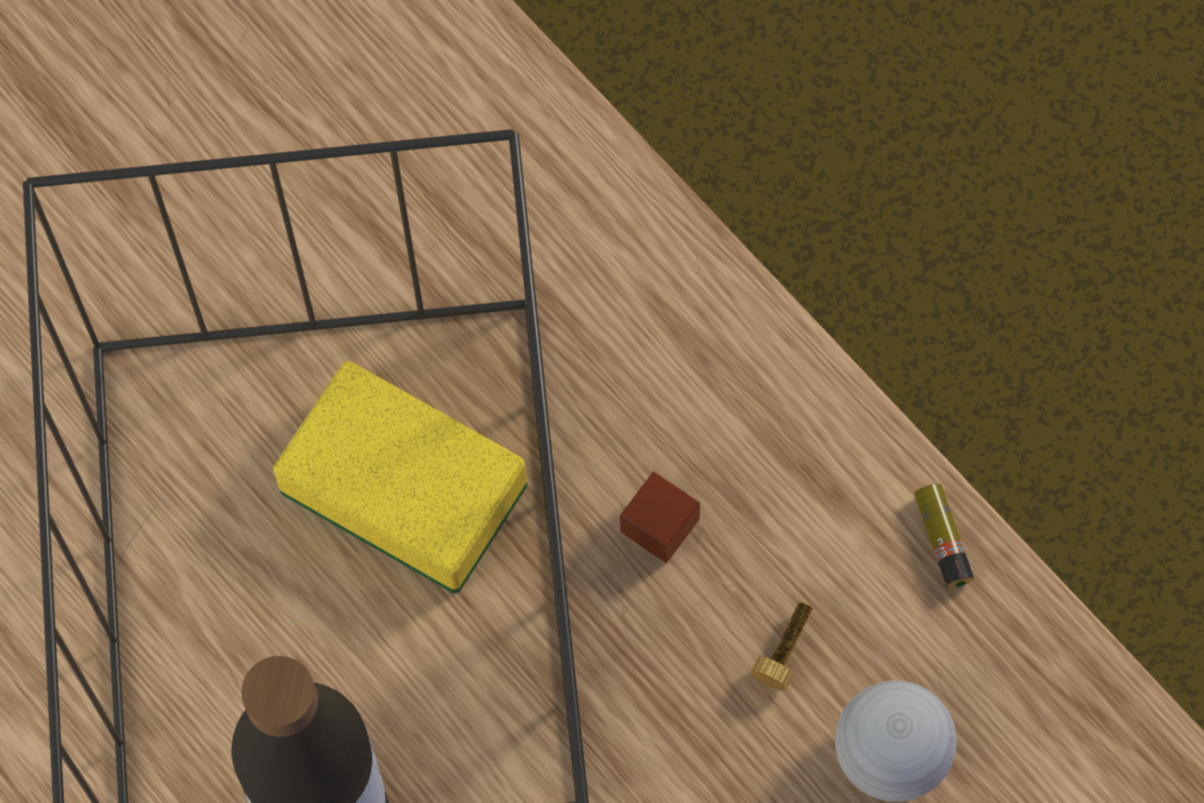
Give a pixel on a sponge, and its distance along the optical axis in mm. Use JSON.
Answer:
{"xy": [401, 476], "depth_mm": 1637}

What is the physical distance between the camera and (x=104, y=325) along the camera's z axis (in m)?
1.70

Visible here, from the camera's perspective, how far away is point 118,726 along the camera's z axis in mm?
1627

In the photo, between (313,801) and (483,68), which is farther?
(483,68)

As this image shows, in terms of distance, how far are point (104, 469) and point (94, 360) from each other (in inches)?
2.30

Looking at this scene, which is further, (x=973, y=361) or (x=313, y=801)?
(x=973, y=361)

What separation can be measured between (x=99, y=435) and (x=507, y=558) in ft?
0.69

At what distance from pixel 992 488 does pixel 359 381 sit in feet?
3.56

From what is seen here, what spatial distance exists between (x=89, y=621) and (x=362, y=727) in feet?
0.73

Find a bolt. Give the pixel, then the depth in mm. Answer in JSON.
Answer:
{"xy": [775, 666], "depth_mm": 1618}

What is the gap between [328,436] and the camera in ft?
5.39

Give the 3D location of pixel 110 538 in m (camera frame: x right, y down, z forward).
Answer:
(-0.239, 0.067, 1.657)

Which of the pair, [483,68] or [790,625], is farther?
[483,68]

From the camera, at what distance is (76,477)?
5.138 feet

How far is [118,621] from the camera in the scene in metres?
1.65

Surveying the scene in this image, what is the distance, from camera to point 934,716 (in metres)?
1.58

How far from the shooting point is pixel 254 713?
139.5 centimetres

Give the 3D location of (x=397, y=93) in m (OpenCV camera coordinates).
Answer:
(-0.105, -0.158, 1.746)

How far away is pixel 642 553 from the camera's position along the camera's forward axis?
5.442 ft
